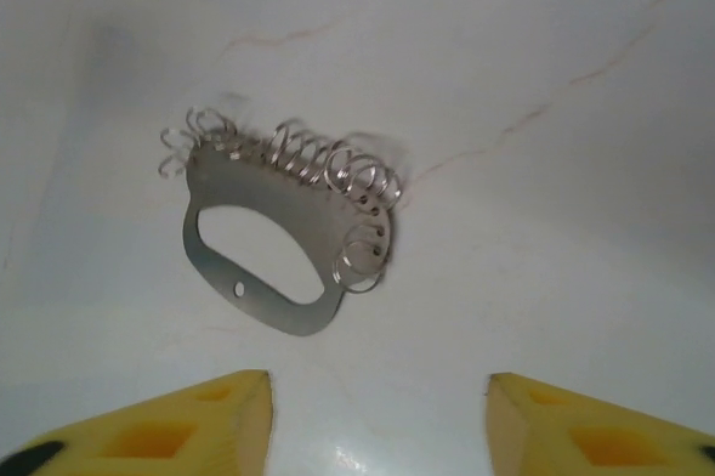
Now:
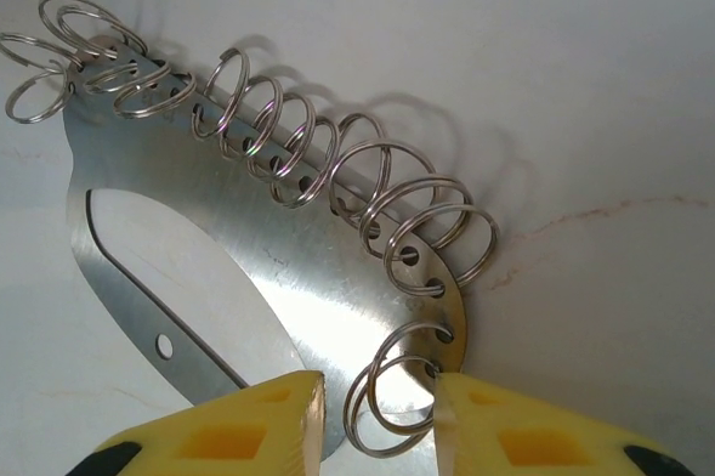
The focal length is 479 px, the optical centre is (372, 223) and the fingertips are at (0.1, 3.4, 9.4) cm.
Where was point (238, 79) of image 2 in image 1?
[283, 137]
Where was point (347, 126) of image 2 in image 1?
[335, 149]
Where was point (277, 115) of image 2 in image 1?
[302, 150]
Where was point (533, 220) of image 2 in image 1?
[418, 172]
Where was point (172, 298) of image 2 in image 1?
[245, 259]
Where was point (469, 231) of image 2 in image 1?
[390, 184]
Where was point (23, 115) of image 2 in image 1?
[167, 171]
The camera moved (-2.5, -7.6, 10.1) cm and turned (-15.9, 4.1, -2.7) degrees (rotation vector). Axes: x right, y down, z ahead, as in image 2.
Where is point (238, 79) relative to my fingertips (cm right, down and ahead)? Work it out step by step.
Same point in image 1: (283, 137)
Lens distortion: small
Without the rotation = (283, 137) rotated by (15.9, -4.1, 2.7) degrees = (244, -20)
Parallax in y = -20 - 79 = -99 px
Pixels from centre = -20 - 223 = -243 px
Depth = (focal length * move down - pixels from centre * move ahead) / parallax = (479 * (-7.6) - (-243) * 10.1) / (-99) = (-3640.4 - (-2454.3)) / (-99) = -1186.1 / (-99) = 12.0 cm
Right of the camera = (x - centre x) * depth / focal length = (238 - 372) * 12.0 / 479 = -3.4 cm
Down from the camera = (y - centre y) * depth / focal length = (79 - 223) * 12.0 / 479 = -3.6 cm
From the fingertips = (right, down, depth) - fingertips = (-3.4, -3.6, 12.0) - (0.1, 3.4, 9.4) = (-3.5, -7.0, 2.6) cm
Between the fingers? no
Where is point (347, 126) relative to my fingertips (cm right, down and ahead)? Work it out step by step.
Same point in image 1: (335, 149)
Lens distortion: small
Without the rotation = (335, 149) rotated by (15.9, -4.1, 2.7) degrees = (302, -1)
Parallax in y = -1 - 126 = -127 px
Pixels from centre = -1 - 223 = -224 px
Depth = (focal length * move down - pixels from centre * move ahead) / parallax = (479 * (-7.6) - (-224) * 10.1) / (-127) = (-3640.4 - (-2262.4)) / (-127) = -1378 / (-127) = 10.9 cm
Right of the camera = (x - centre x) * depth / focal length = (347 - 372) * 10.9 / 479 = -0.6 cm
Down from the camera = (y - centre y) * depth / focal length = (126 - 223) * 10.9 / 479 = -2.2 cm
From the fingertips = (right, down, depth) - fingertips = (-0.6, -2.2, 10.9) - (0.1, 3.4, 9.4) = (-0.7, -5.6, 1.5) cm
Between the fingers? no
